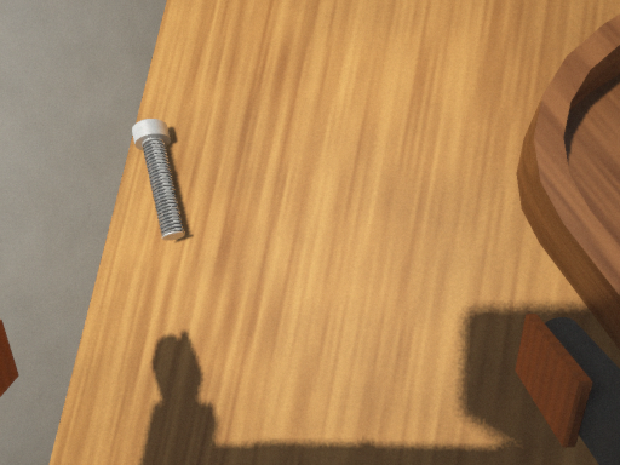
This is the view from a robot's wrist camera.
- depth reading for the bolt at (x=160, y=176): 16.1 cm
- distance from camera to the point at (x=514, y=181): 13.8 cm
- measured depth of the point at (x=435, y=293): 13.9 cm
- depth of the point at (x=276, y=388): 14.7 cm
